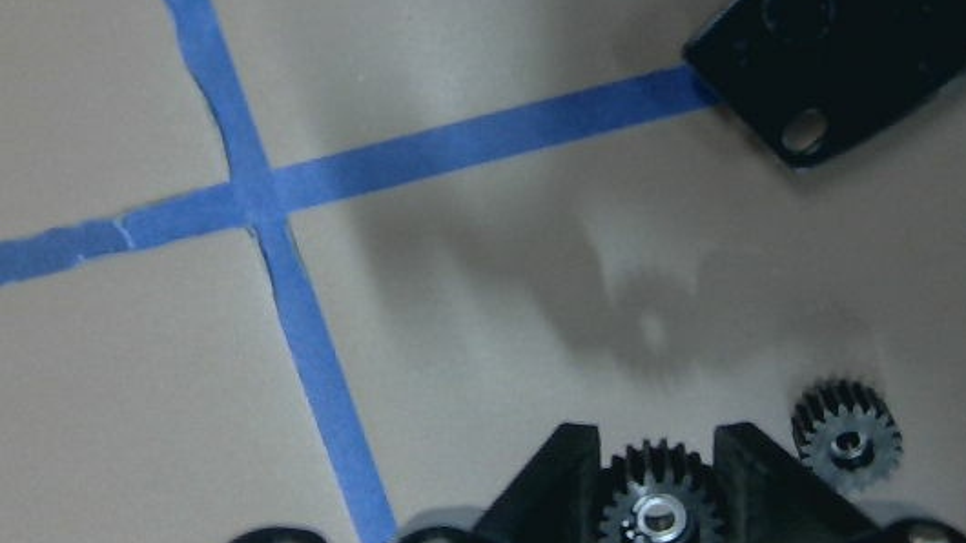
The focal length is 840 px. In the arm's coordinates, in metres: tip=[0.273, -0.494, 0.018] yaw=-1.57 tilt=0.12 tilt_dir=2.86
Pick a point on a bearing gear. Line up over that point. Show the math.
Bearing gear: pixel (848, 438)
Going straight down, the gripper lands at: (653, 460)
Error right in the image: about 0.044 m
Error up in the image: about -0.009 m, ignoring height (the point only appears above the landing spot because of the viewpoint)
Image right, in the arm's axes = (cos(yaw), sin(yaw)) = (cos(-1.57), sin(-1.57)) = (0.001, -1.000)
Image up, in the arm's axes = (-sin(yaw), cos(yaw)) = (1.000, 0.001)
Move = error right * image right + error up * image up = 0.044 * (0.001, -1.000) + (-0.009) * (1.000, 0.001) = (-0.009, -0.044) m
New position = tip + move = (0.273, -0.494) + (-0.009, -0.044) = (0.264, -0.538) m
Length of the move = sqrt((-0.009)^2 + (-0.044)^2) = 0.045 m
Already lined up (within 0.02 m)? 0.045 >= 0.02, so no
